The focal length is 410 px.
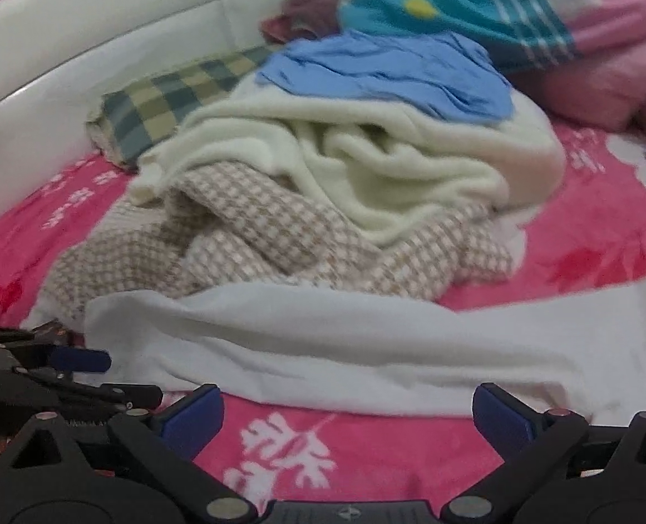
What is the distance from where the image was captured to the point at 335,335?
0.887 ft

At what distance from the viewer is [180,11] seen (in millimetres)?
713

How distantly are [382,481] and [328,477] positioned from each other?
0.033m

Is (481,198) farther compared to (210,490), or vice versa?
(481,198)

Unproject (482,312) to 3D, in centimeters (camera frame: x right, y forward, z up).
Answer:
(11.8, 29.3, -3.6)

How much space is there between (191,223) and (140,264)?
0.221ft

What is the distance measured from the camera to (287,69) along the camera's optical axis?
378 millimetres

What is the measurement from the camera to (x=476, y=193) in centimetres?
32.6

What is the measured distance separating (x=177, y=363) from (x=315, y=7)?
75.4 centimetres

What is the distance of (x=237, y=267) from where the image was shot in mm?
303

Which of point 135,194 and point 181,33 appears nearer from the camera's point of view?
point 135,194

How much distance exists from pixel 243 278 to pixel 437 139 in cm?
18.4

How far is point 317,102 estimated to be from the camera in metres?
0.325

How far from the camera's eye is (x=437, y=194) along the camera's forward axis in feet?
1.077

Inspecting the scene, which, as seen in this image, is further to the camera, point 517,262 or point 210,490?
point 517,262

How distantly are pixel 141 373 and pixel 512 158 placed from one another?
356 mm

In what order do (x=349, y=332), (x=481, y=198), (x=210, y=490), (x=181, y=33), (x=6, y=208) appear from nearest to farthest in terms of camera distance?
(x=210, y=490) → (x=349, y=332) → (x=481, y=198) → (x=6, y=208) → (x=181, y=33)

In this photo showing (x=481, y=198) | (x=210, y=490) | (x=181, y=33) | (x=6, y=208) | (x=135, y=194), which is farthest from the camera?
(x=181, y=33)

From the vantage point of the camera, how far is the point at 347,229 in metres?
0.299

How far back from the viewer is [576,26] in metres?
0.398

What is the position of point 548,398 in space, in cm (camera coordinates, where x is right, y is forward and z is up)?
(14.3, 22.7, -8.6)

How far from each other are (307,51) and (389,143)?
16.0 centimetres

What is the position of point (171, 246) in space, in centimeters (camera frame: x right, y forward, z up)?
(-15.6, 41.0, 1.7)
